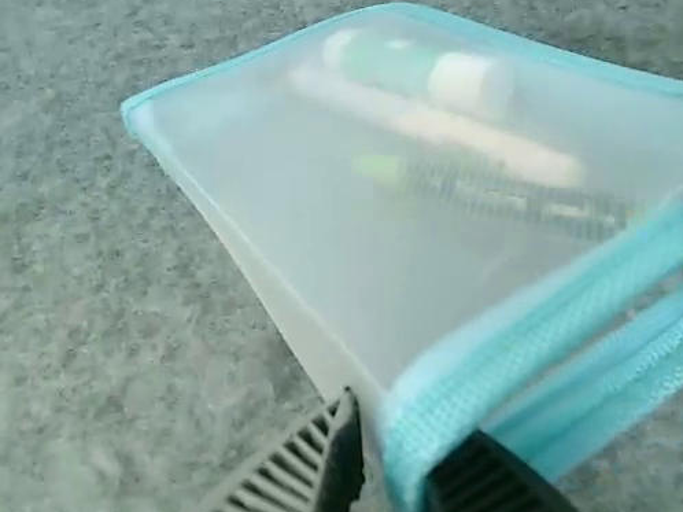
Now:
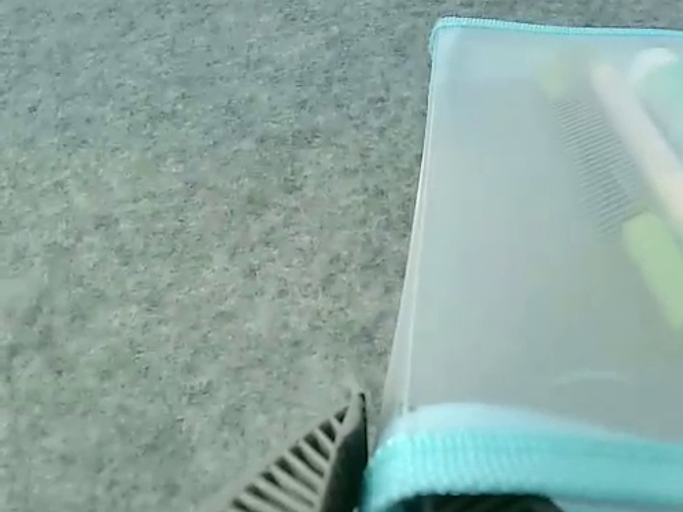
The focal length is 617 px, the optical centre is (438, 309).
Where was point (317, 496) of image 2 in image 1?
on the gripper
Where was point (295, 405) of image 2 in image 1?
[45, 496]
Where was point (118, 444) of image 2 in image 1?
out of view
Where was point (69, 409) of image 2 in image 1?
out of view
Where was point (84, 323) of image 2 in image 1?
out of view
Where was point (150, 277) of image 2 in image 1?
out of view
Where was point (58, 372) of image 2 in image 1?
out of view
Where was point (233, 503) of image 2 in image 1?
on the gripper
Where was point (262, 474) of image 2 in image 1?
on the gripper
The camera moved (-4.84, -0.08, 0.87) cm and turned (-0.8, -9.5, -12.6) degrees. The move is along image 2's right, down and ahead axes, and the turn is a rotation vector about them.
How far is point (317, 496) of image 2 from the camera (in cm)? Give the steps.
Same point in image 1: it moves with the camera, so can't triangulate
Estimated depth ≈ 9.6 cm
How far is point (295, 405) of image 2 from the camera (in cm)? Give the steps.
Same point in image 1: (45, 496)
Lens distortion: small
Corrected for the turn = (45, 496) rotated by (0.8, 9.5, 12.6) degrees = (150, 399)
Shift in x = 150 - 295 = -145 px
Pixels from centre = 150 - 438 = -288 px
Depth = (focal length * move right - pixels from centre * move ahead) / shift = (617 * (-4.84) - (-288) * 0.87) / (-145) = (-2986.28 - (-250.56)) / (-145) = -2735.72 / (-145) = 18.9 cm
